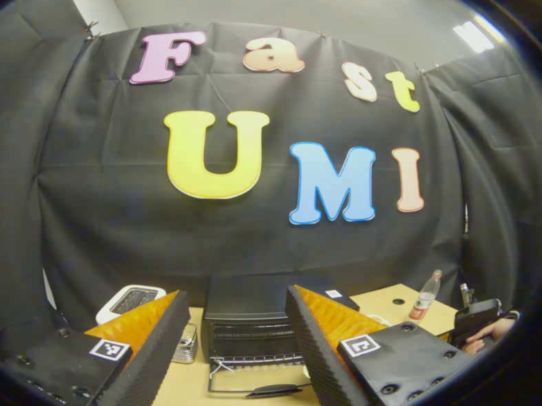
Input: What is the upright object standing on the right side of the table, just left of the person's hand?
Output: A plastic bottle
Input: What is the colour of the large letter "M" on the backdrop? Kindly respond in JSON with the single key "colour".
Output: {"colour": "blue"}
Input: Now determine: the spot at pixel <73, 115> or the spot at pixel <243, 340>, which is farther from the camera? Return JSON.
Output: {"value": "spot at pixel <73, 115>"}
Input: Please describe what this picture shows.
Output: The picture shows a fisheye view past two dark gripper jaws with orange inner parts towards a light-coloured table holding various items, behind which a black cloth is decorated with large colourful letters.
Input: 20 cm: is the point located at <253, 319> farther than that from the camera? Return JSON.
Output: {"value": true}
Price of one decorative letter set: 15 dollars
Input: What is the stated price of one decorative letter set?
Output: The stated price of one decorative letter set is 15 dollars.
